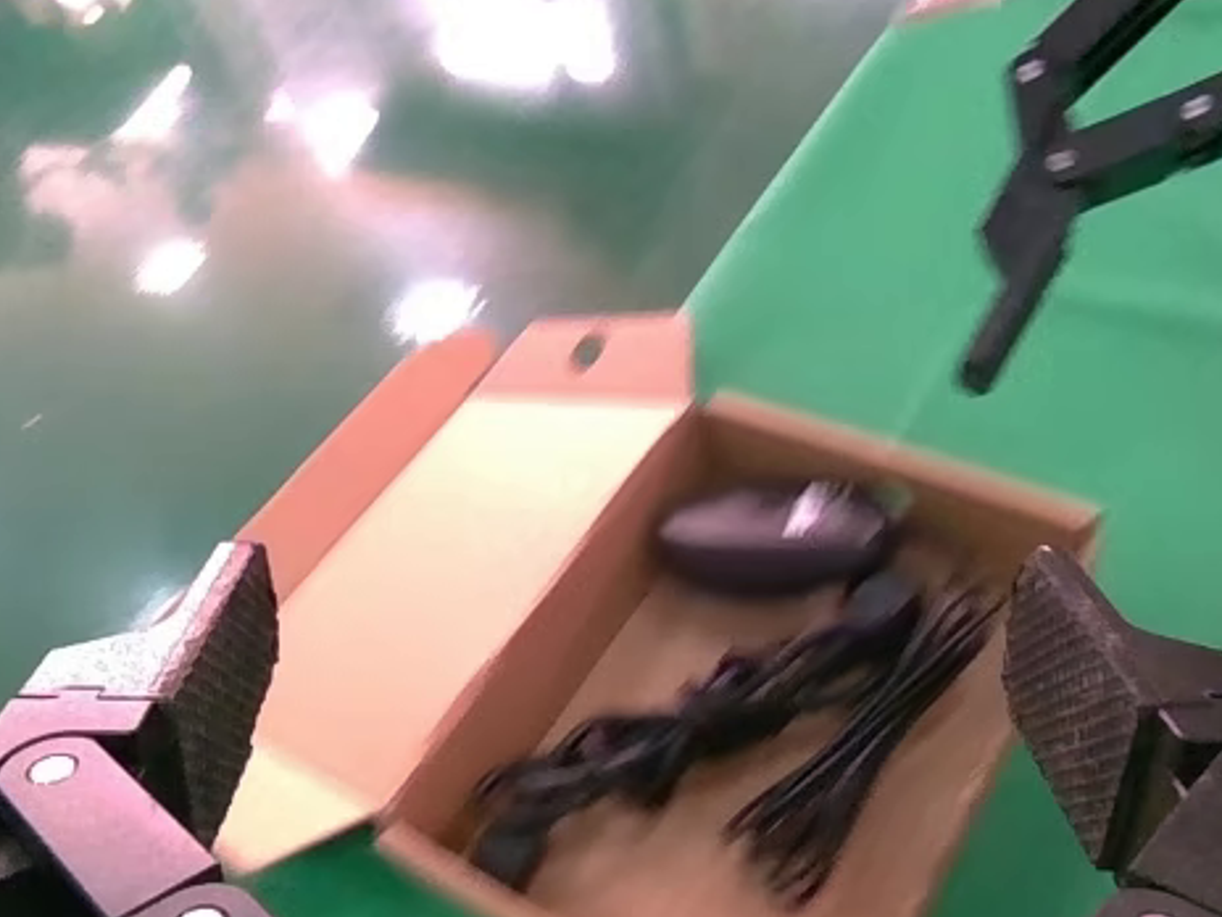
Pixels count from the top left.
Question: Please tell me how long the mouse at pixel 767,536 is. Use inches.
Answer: About 4.1 in, I think.

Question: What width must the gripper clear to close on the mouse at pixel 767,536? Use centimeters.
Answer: 4.9 cm or so.

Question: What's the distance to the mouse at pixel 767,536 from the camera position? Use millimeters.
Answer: It's about 492 mm away.

